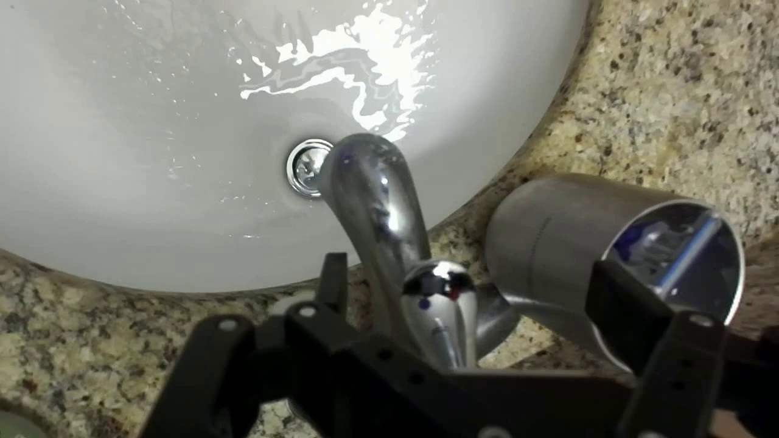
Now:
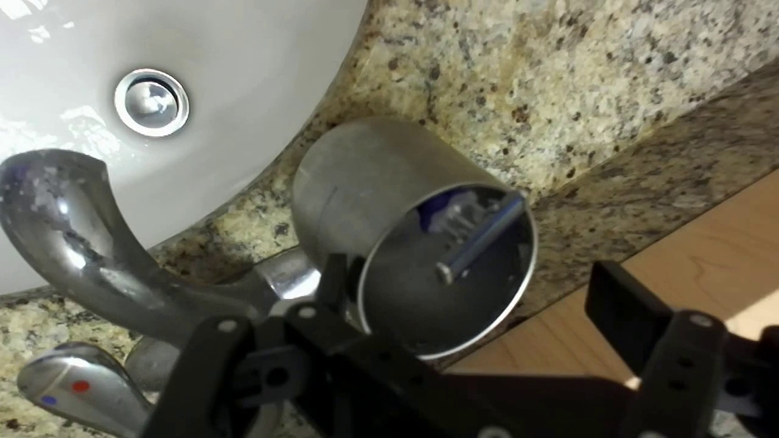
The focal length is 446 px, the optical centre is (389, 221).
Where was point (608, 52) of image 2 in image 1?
[738, 158]
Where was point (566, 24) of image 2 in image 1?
[707, 130]
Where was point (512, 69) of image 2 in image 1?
[665, 158]
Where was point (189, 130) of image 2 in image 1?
hidden
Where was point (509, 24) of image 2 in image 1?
[666, 122]
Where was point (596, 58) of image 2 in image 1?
[729, 161]
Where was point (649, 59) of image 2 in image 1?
[769, 170]
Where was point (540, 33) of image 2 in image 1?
[688, 133]
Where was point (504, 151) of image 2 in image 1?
hidden
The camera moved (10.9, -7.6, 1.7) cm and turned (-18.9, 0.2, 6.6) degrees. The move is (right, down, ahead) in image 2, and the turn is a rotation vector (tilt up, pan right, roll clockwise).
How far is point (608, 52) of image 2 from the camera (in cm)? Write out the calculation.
Match in image 1: (738, 158)
Lens distortion: small
With the camera's turn undone = (738, 158) rotated by (18.9, -0.2, -6.6) degrees = (760, -52)
Disparity in x = 760 - 608 = 152 px
Pixels from centre = 760 - 389 = 371 px
Depth = (focal length * move right - pixels from centre * move ahead) / disparity = (446 * 10.9 - 371 * 1.7) / 152 = (4861.4 - 630.7) / 152 = 4230.7 / 152 = 27.8 cm
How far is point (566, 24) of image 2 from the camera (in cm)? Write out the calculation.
Match in image 1: (707, 130)
Lens distortion: small
With the camera's turn undone = (707, 130) rotated by (18.9, -0.2, -6.6) degrees = (729, -85)
Disparity in x = 729 - 566 = 163 px
Pixels from centre = 729 - 389 = 340 px
Depth = (focal length * move right - pixels from centre * move ahead) / disparity = (446 * 10.9 - 340 * 1.7) / 163 = (4861.4 - 578) / 163 = 4283.4 / 163 = 26.3 cm
